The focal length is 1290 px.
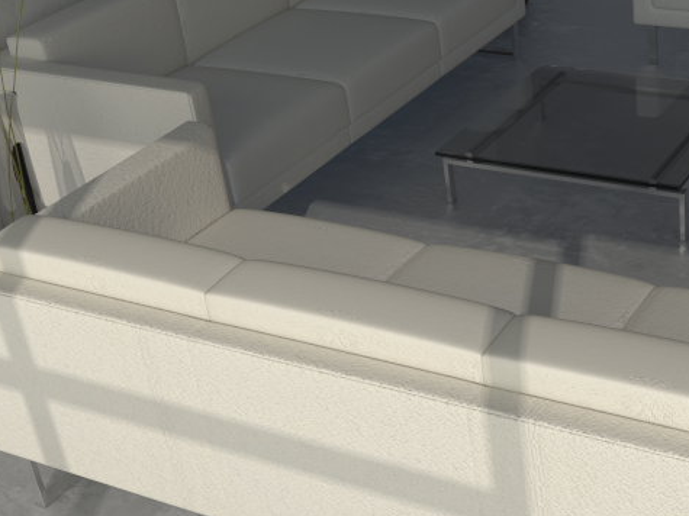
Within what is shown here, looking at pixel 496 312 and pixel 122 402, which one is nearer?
pixel 496 312

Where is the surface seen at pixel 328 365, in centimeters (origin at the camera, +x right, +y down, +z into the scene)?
(-3, 18, 218)

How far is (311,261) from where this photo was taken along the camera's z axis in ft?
9.67

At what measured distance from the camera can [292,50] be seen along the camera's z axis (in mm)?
4216

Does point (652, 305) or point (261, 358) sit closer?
point (261, 358)

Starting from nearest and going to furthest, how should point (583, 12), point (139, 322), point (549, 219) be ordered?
1. point (139, 322)
2. point (549, 219)
3. point (583, 12)

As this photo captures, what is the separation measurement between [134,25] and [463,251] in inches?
63.0

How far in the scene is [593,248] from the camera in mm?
3575

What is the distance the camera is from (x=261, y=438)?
2352 millimetres

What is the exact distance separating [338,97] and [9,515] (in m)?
1.61

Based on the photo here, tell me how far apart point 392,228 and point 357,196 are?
27 centimetres

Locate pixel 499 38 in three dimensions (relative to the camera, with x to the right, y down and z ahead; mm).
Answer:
(625, -887, 5157)

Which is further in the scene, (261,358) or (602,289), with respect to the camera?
(602,289)

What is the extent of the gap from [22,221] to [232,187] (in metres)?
0.96

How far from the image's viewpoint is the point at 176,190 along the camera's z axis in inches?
122

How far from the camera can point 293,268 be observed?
236 cm

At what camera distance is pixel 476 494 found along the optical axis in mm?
2109

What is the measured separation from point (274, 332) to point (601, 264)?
4.79 feet

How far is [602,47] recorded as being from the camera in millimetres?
4923

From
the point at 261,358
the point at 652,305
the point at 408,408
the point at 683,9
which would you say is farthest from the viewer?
the point at 683,9

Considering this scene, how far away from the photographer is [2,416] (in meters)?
2.81

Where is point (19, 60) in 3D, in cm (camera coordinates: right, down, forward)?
(-92, -56, 381)

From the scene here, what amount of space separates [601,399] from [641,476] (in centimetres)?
13
